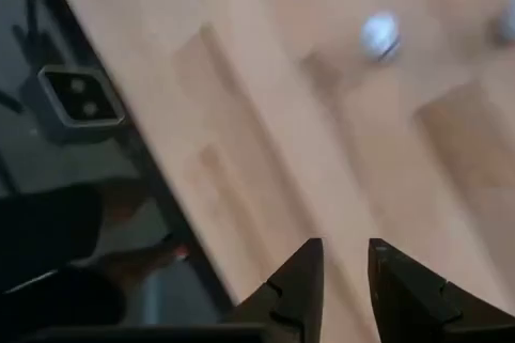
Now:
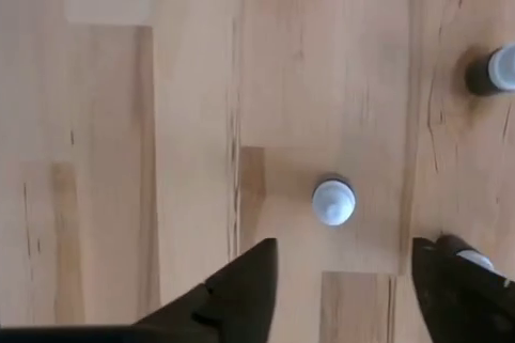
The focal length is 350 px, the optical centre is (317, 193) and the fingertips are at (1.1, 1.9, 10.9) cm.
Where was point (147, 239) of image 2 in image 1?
[279, 166]
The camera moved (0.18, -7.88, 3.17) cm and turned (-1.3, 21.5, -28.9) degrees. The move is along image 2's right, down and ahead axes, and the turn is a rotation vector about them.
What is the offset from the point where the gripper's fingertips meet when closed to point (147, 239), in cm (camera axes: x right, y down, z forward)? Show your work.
Match in image 1: (279, 166)
Lens distortion: small
With the camera's turn undone = (279, 166) rotated by (1.3, -21.5, 28.9) degrees = (163, 103)
Parallax in y = 103 − 239 = -136 px
Pixels from centre = 103 − 193 = -90 px
Depth = (focal length × move down − pixels from centre × move ahead) / parallax = (350 × (-7.88) − (-90) × 3.17) / (-136) = (-2758 − (-285.3)) / (-136) = -2472.7 / (-136) = 18.2 cm
Right of the camera = (x − centre x) × depth / focal length = (147 − 317) × 18.2 / 350 = -8.8 cm
Down from the camera = (y − centre y) × depth / focal length = (239 − 193) × 18.2 / 350 = 2.4 cm
From the fingertips = (right, down, depth) − fingertips = (-8.8, 2.4, 18.2) − (1.1, 1.9, 10.9) = (-9.9, 0.5, 7.3) cm
Between the fingers? no
